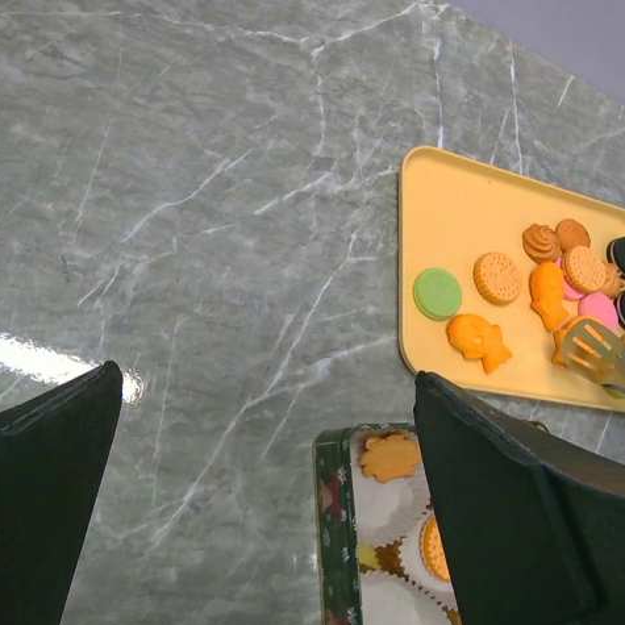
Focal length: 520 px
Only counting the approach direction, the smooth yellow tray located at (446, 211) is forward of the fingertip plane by 300 millimeters.
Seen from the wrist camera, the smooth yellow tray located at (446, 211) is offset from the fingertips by 150 millimeters right.
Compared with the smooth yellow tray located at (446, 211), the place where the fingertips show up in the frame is lower.
